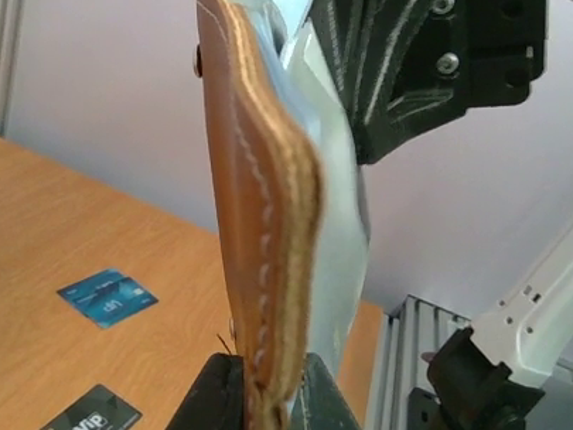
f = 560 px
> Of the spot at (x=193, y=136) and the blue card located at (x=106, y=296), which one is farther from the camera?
spot at (x=193, y=136)
